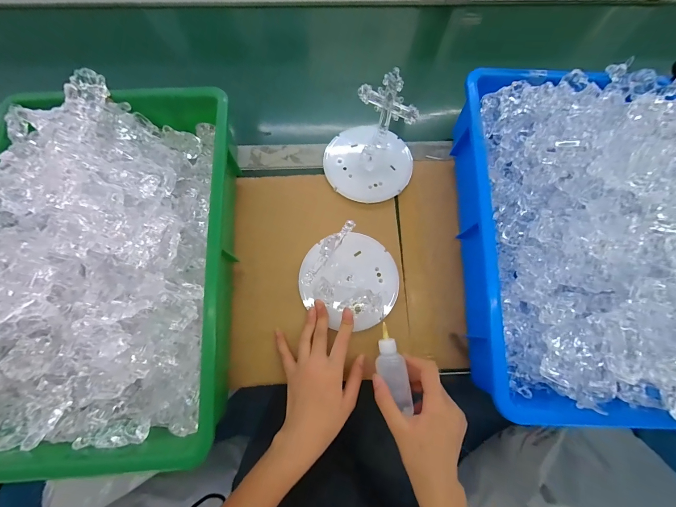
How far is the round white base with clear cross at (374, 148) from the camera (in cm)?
39.0
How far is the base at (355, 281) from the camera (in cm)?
38.5
